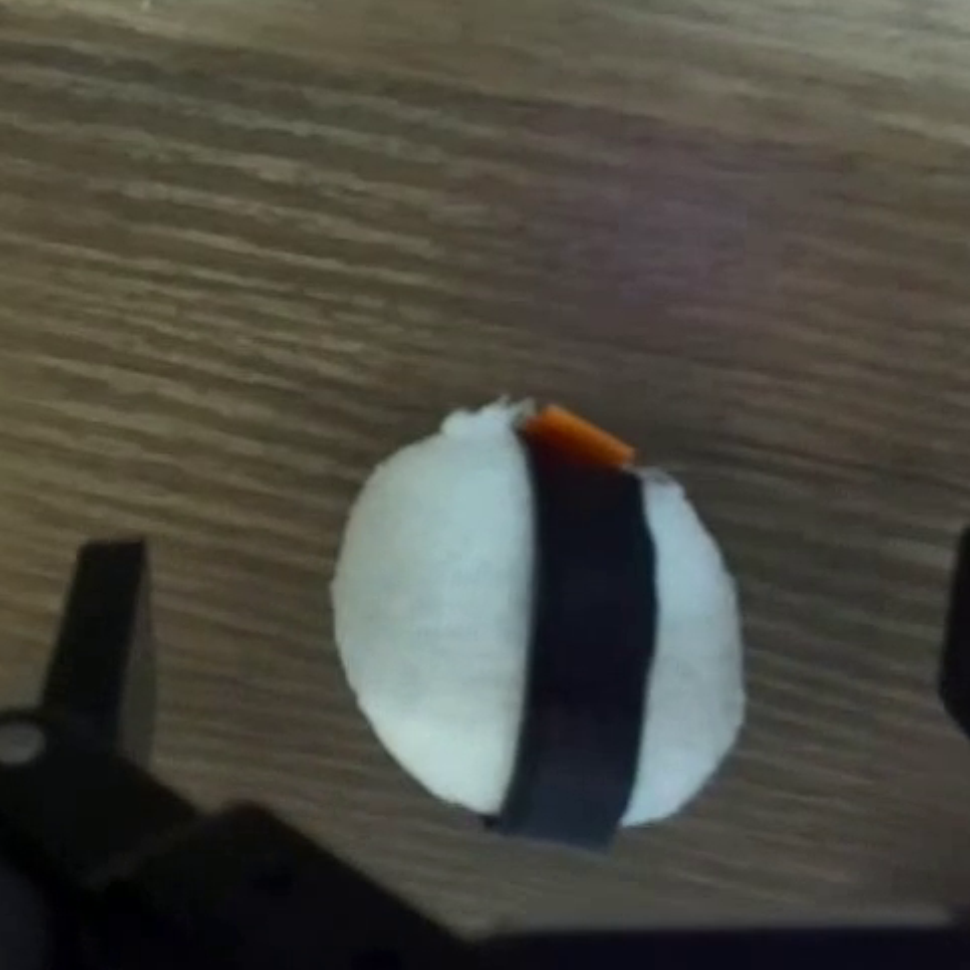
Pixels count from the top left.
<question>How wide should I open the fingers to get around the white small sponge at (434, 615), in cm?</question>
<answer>around 4.2 centimeters</answer>
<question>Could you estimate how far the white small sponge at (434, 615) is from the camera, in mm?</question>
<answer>around 154 millimeters</answer>
